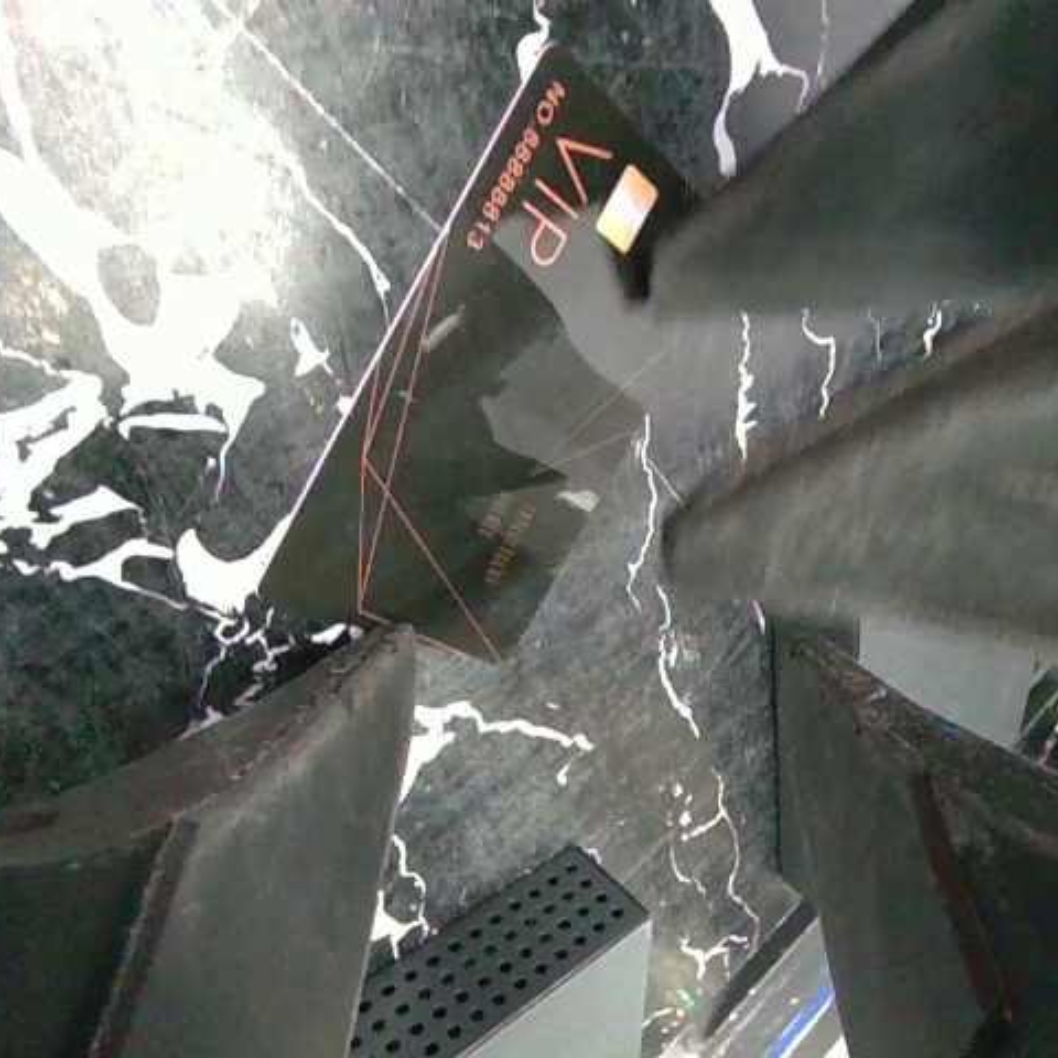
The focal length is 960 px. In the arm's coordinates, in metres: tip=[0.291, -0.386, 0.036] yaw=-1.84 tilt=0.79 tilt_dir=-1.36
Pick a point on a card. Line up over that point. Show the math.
Card: pixel (463, 472)
Spot straight below the gripper: (506, 592)
Offset right in the image ≈ -0.007 m
Offset up in the image ≈ 0.025 m
Image right, in the arm's axes = (cos(yaw), sin(yaw)) = (cos(-1.84), sin(-1.84)) = (-0.266, -0.964)
Image up, in the arm's axes = (-sin(yaw), cos(yaw)) = (0.964, -0.266)
Move = offset right * image right + offset up * image up = -0.007 * (-0.266, -0.964) + 0.025 * (0.964, -0.266) = (0.026, 0.000) m
New position = tip + move = (0.291, -0.386) + (0.026, 0.000) = (0.317, -0.386) m
Distance to move = sqrt(0.026^2 + 0.000^2) = 0.026 m
Lined up before the move (within 0.02 m)? 0.026 >= 0.02, so no
